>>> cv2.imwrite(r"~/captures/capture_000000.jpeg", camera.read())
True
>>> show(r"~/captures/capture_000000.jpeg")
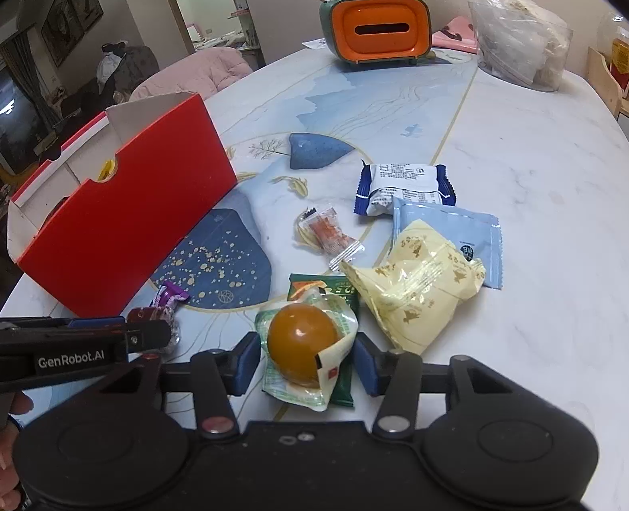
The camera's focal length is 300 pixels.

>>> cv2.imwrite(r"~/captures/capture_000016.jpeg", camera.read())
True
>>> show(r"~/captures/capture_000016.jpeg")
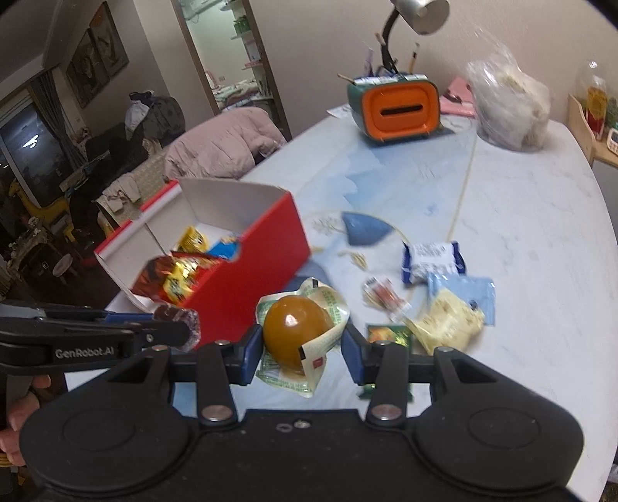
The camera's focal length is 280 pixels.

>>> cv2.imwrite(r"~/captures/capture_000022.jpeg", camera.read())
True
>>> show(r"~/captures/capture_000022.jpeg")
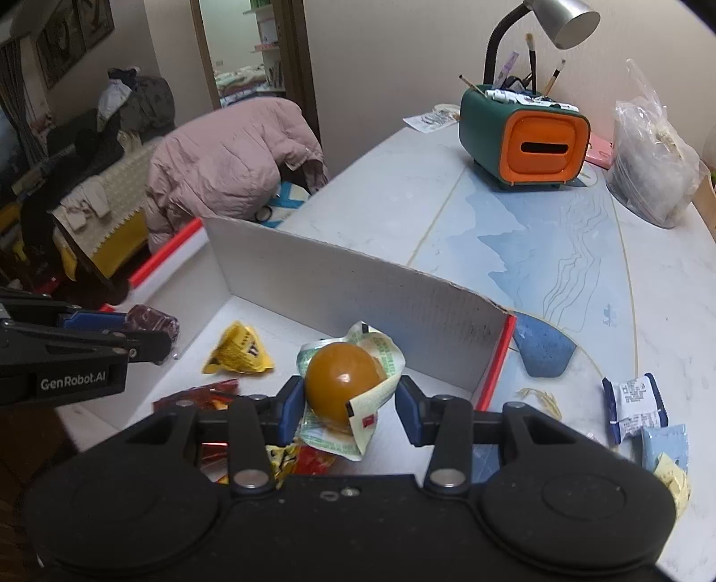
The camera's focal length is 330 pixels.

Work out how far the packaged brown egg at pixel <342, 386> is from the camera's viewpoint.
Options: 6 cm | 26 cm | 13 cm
13 cm
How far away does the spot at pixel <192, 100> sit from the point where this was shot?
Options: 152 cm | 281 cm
152 cm
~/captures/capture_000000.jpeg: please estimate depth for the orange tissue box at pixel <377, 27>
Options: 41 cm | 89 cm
41 cm
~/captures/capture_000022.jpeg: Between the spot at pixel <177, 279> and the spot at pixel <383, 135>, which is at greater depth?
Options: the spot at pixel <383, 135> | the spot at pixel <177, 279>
the spot at pixel <383, 135>
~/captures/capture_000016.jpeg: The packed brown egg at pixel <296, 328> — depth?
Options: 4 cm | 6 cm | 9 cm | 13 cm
13 cm
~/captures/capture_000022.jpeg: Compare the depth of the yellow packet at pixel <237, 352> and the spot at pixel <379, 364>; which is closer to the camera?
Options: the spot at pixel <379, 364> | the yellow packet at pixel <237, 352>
the spot at pixel <379, 364>
